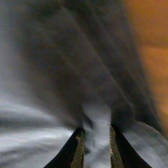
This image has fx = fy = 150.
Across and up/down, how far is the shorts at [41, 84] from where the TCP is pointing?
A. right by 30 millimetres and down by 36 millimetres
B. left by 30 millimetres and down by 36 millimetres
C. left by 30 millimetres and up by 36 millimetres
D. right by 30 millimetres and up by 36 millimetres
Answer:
C.
